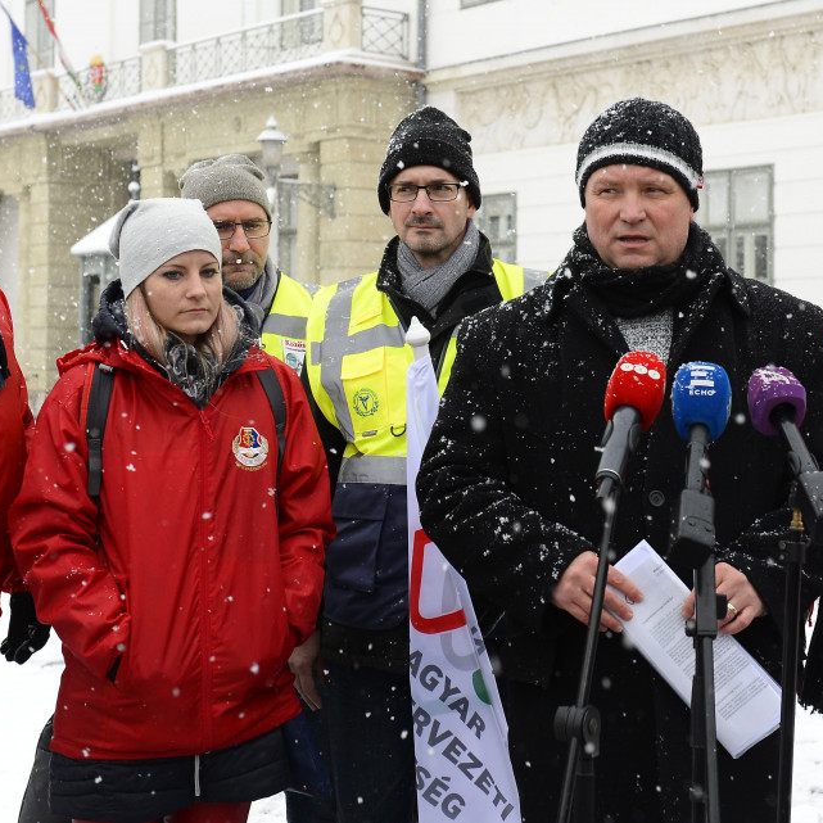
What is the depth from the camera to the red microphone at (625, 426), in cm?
215.4
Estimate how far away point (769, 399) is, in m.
2.254
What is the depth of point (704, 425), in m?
2.158
